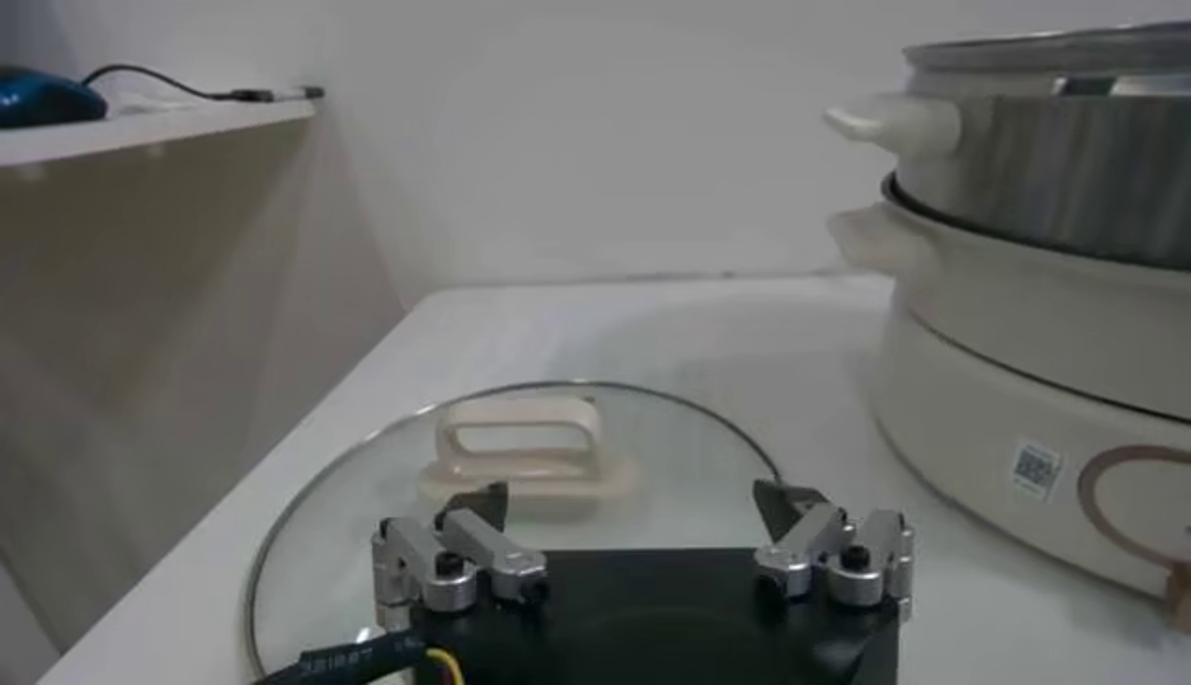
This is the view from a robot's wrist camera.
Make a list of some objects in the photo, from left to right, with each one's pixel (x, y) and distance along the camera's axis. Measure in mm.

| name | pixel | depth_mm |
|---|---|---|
| white shelf | [41, 144] | 372 |
| glass pot lid | [583, 464] | 319 |
| white electric cooker | [1043, 393] | 258 |
| stainless steel steamer pot | [1074, 142] | 218 |
| glass pot lid | [1158, 47] | 191 |

